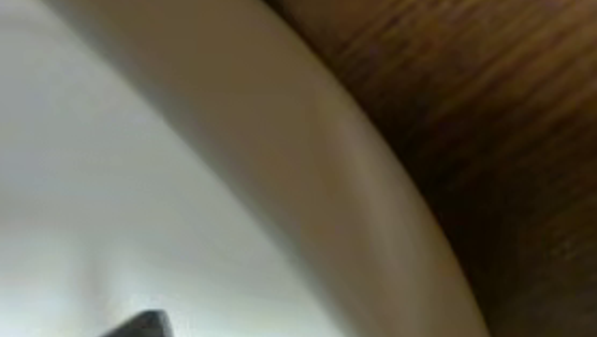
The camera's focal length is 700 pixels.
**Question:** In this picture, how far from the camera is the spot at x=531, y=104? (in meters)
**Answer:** Looks like 0.086 meters.

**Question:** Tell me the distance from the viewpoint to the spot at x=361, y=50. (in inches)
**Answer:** Depth: 3.7 inches.

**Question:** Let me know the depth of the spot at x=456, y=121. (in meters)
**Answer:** Approximately 0.093 meters.

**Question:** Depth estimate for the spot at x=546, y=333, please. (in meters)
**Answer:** 0.102 meters from the camera.

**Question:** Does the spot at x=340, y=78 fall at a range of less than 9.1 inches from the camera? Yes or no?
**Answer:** yes

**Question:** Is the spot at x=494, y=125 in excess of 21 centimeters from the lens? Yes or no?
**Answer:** no

